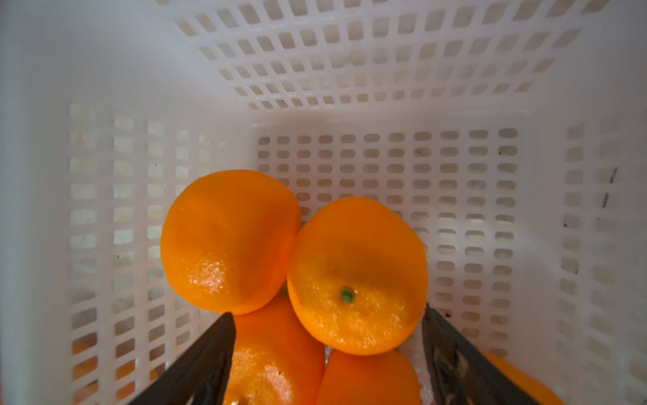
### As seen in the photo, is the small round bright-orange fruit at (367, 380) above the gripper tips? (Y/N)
N.

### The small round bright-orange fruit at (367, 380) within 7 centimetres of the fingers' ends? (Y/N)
Y.

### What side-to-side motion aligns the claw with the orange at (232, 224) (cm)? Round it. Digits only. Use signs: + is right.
-4

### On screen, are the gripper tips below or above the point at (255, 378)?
Above.

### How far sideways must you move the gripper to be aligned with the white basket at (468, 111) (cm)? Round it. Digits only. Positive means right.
9

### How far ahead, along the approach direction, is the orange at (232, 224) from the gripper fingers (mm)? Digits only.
28

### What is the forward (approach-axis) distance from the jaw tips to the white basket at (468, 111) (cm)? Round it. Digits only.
9

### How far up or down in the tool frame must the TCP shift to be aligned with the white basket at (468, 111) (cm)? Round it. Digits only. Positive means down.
-7

